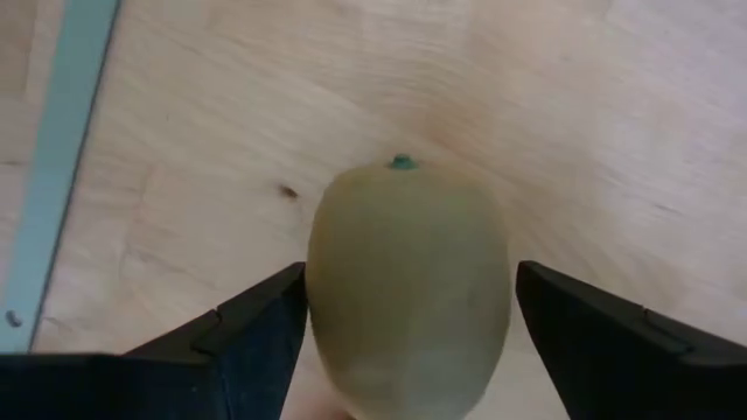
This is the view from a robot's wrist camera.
Could you estimate how far the brownish-green kiwi at [409, 284] is from the fingertips of the gripper (cm)? 2.3
